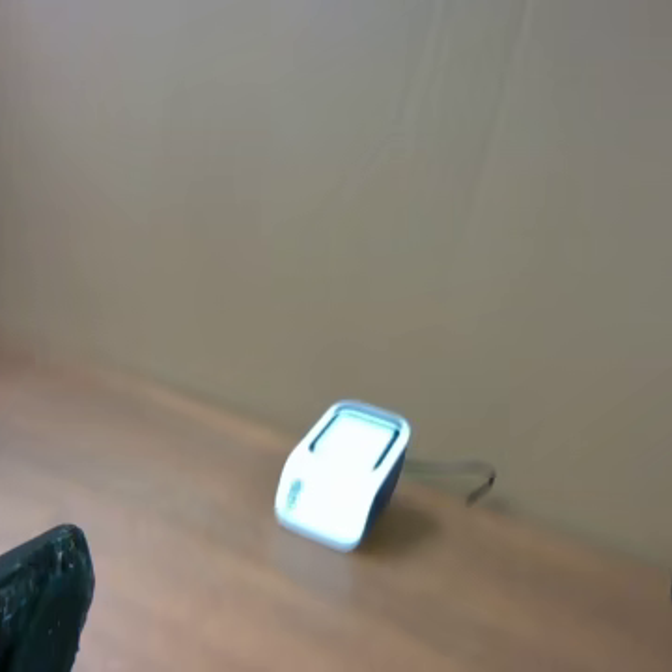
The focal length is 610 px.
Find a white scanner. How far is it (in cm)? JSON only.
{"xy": [342, 469], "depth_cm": 54.7}
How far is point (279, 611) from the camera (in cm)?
44.4
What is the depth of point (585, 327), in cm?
61.0
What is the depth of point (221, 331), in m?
0.781
